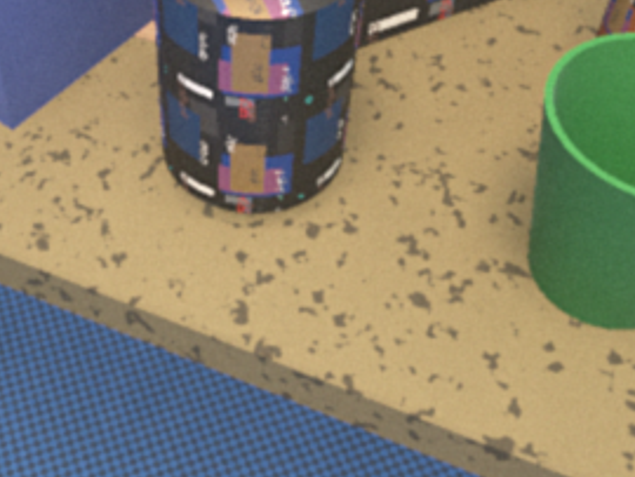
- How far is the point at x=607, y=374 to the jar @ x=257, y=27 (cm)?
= 19.5
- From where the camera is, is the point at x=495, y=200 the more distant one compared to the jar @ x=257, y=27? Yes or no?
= yes
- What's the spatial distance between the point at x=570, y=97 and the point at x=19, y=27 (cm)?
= 23.7
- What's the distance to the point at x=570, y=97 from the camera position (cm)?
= 41.9
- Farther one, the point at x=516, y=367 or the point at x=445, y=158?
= point at x=445, y=158
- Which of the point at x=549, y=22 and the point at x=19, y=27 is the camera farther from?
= point at x=549, y=22
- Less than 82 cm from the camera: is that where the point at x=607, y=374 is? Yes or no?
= yes
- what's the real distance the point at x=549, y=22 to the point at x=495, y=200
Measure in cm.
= 13.5
